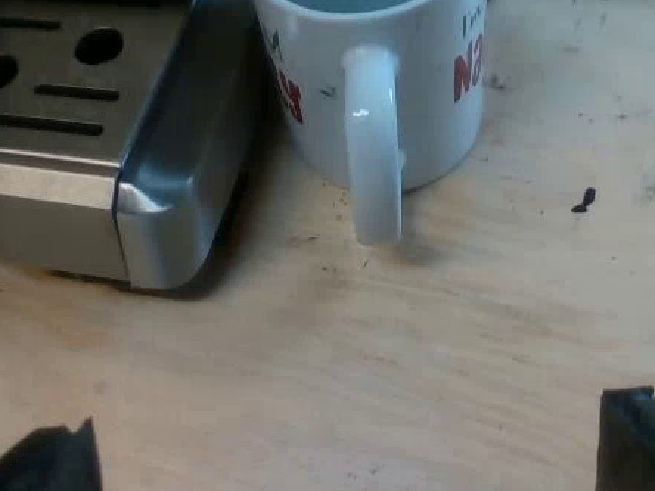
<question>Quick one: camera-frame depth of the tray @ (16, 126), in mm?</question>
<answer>334 millimeters</answer>
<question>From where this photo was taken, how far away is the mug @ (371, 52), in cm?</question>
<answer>30 centimeters</answer>
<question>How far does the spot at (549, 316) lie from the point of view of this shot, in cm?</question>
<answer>33 centimeters</answer>
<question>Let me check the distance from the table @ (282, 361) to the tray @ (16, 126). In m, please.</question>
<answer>0.13 meters</answer>
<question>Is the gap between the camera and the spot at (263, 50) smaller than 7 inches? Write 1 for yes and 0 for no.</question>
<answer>0</answer>
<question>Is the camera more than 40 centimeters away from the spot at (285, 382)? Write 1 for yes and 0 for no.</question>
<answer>0</answer>
